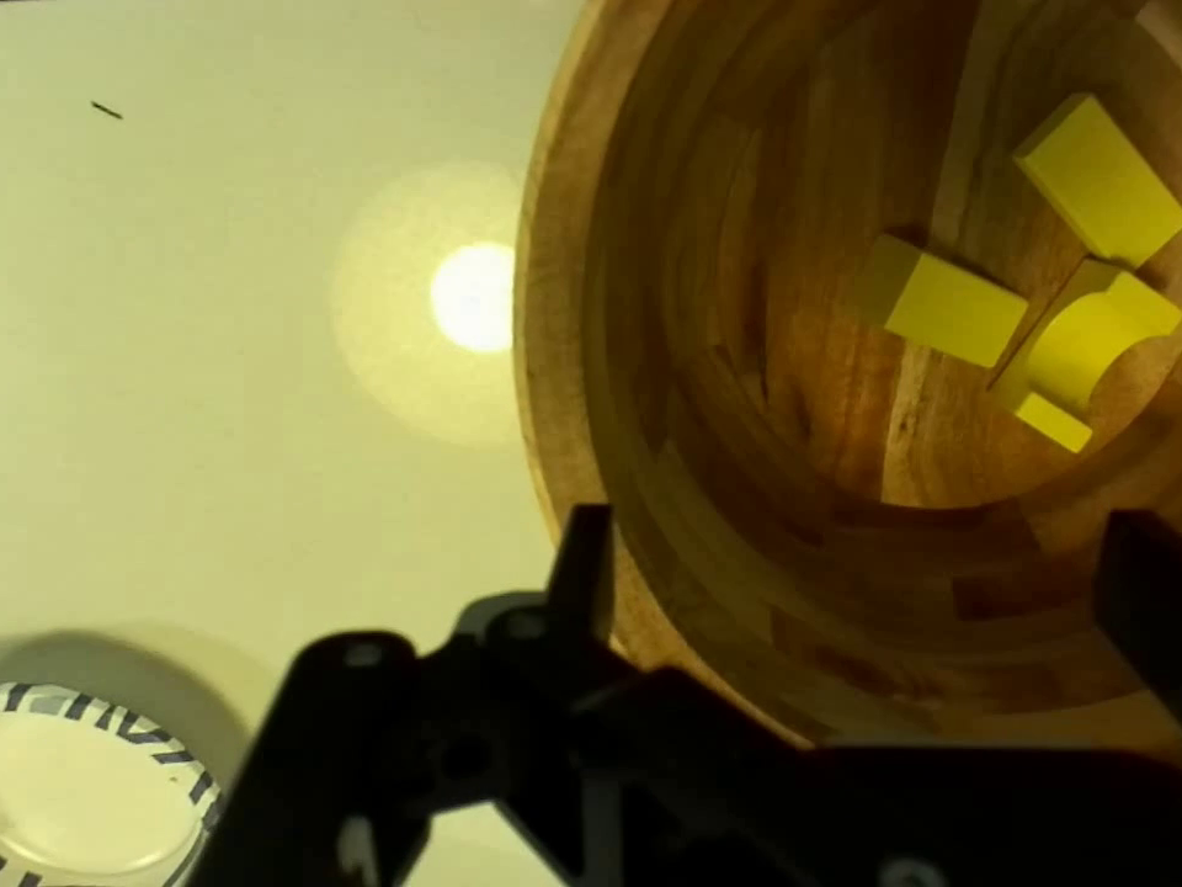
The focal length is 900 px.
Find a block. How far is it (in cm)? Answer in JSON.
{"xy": [1101, 186], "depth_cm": 31.0}
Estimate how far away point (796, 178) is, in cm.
31.3
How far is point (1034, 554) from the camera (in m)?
0.350
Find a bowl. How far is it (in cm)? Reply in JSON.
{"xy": [860, 525], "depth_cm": 35.3}
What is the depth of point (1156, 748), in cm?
27.8
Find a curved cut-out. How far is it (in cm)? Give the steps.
Location: (1106, 315)
Edges: (1031, 425), (1141, 281)
Apparent span = sqrt((1141 - 1031)^2 + (425 - 281)^2) = 181 px
Real span ≈ 6.0 cm
Distance = focal length * real span / apparent span = 900 * 6.0 / 181 = 29.8 cm
